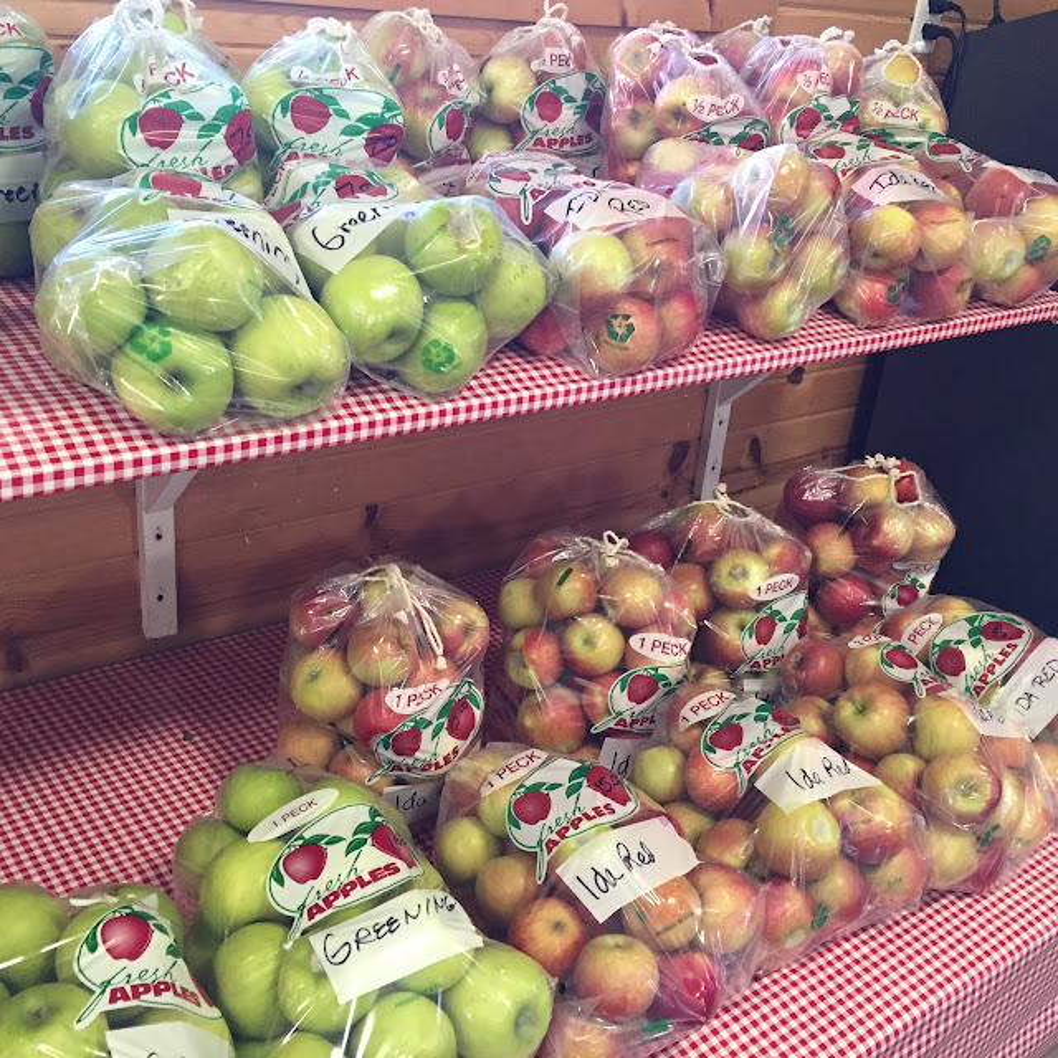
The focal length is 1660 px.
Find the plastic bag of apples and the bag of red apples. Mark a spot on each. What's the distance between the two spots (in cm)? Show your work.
Plastic bag of apples: pixel (924, 752), depth ≈ 142.2 cm
Bag of red apples: pixel (786, 815), depth ≈ 131.6 cm
Offset across the image ≈ 14.0 cm
Depth offset = 142.2 - 131.6 = 10.6 cm
Distance = √(offset across the image² + depth offset²) = √(14.0² + 10.6²) = 17.6 cm
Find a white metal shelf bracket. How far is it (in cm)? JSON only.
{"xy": [159, 551], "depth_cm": 154.7}
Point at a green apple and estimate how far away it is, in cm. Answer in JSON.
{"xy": [288, 357], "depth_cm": 110.0}
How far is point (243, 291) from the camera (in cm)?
109.7
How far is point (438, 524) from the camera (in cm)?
179.1
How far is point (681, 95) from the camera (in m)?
1.438
